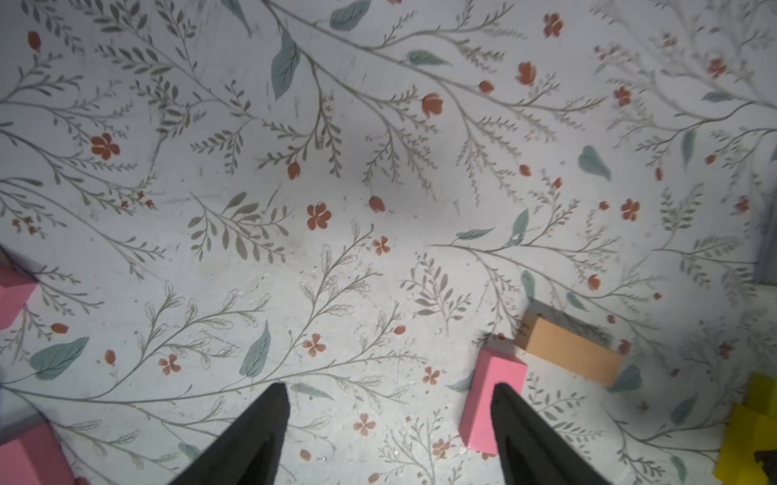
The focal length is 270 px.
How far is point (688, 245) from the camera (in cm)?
21.7
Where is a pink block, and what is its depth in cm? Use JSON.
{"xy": [497, 367], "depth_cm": 18.1}
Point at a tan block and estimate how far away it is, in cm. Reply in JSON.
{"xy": [543, 339], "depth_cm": 18.6}
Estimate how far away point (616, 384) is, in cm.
21.1
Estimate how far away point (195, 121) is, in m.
0.166
